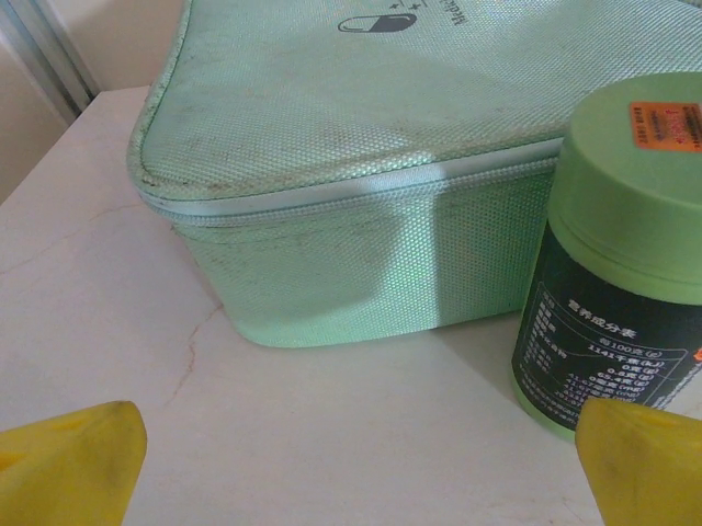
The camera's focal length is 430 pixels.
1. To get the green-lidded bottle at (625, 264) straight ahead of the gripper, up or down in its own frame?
up
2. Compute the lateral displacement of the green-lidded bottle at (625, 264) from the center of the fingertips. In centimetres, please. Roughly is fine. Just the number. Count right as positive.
6
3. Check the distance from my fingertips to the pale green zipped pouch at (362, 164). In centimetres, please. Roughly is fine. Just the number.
7
